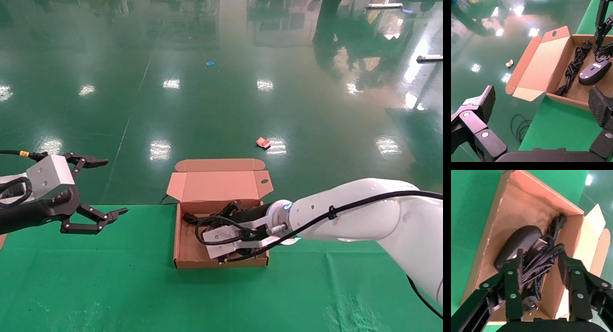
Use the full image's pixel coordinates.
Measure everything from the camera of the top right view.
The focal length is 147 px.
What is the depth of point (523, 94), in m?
0.527
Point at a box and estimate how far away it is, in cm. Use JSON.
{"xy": [538, 71], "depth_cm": 54.4}
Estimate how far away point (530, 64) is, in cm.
59.7
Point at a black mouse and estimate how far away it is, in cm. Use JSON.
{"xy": [592, 72], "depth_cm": 42.0}
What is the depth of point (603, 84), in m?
0.434
